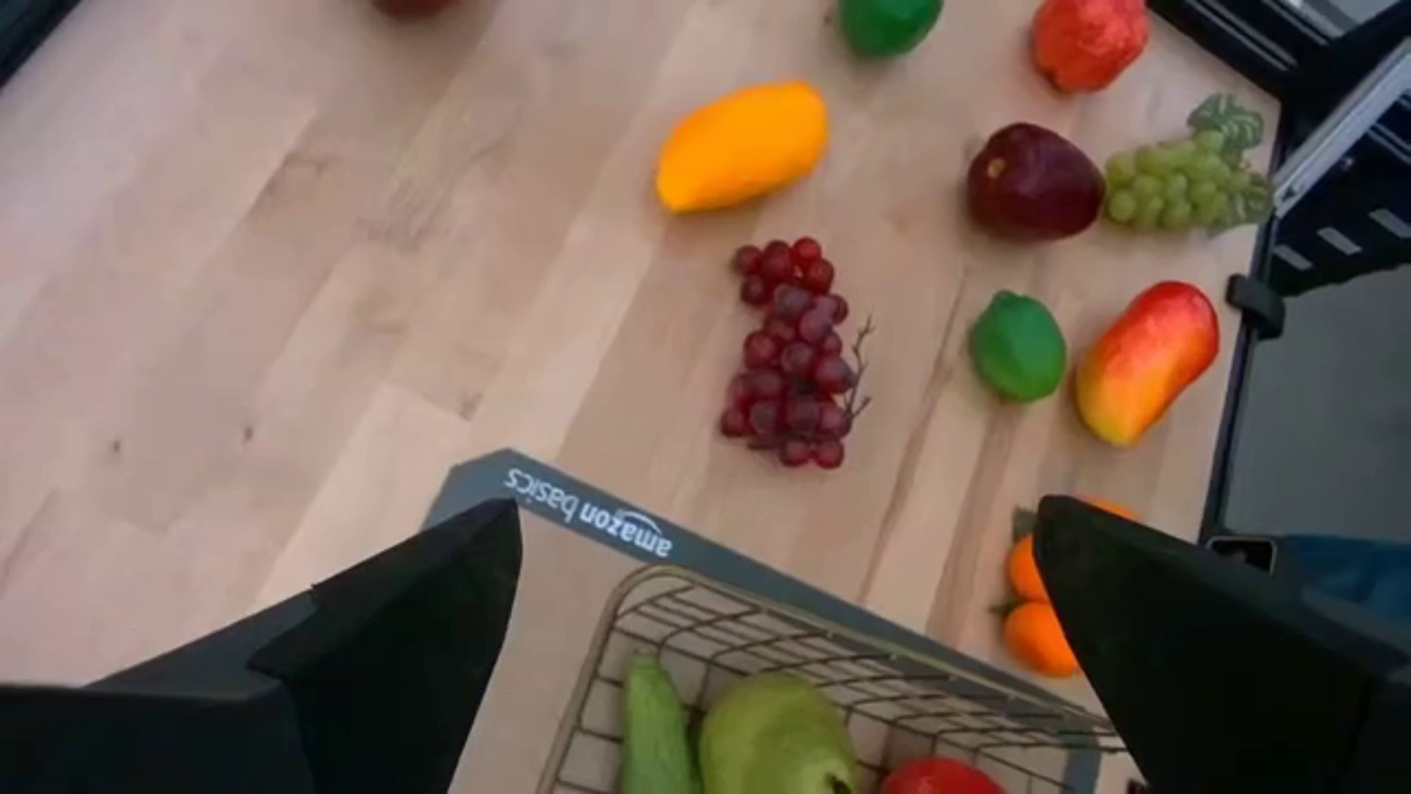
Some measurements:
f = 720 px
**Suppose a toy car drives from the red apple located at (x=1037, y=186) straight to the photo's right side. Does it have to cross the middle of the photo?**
No

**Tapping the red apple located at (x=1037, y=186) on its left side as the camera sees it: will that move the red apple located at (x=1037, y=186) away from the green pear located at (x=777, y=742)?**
Yes

